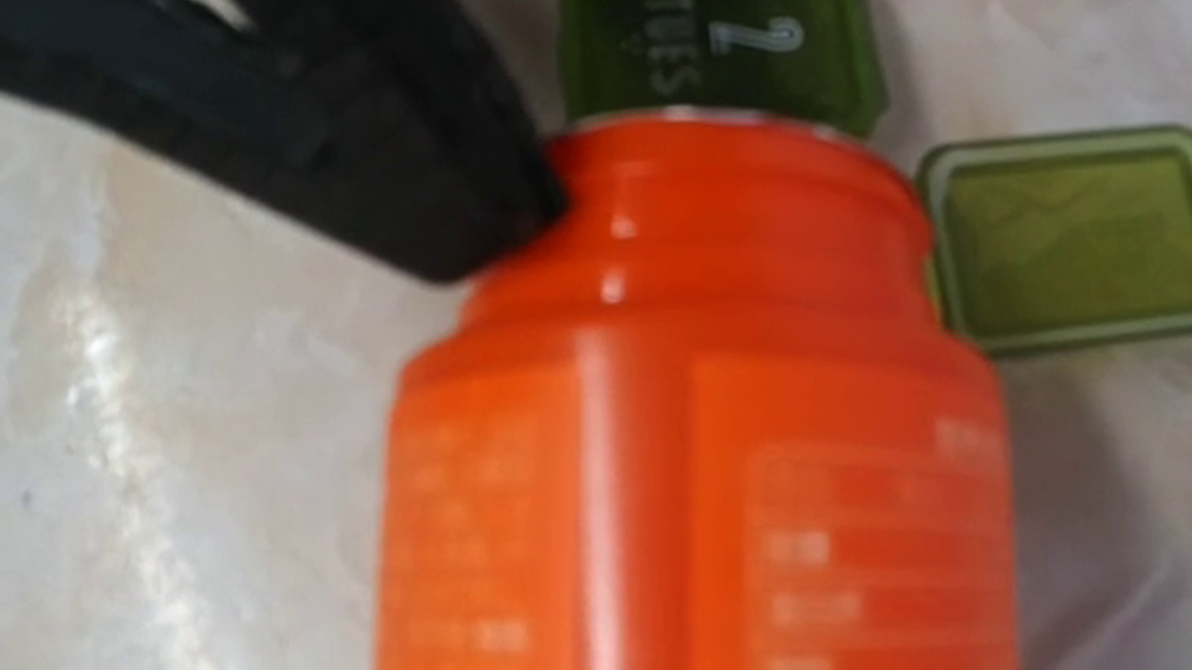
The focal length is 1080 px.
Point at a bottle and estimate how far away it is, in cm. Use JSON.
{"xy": [698, 518], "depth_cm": 6.3}
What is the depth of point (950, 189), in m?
0.134
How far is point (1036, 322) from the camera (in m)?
0.127
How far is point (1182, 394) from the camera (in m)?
0.143
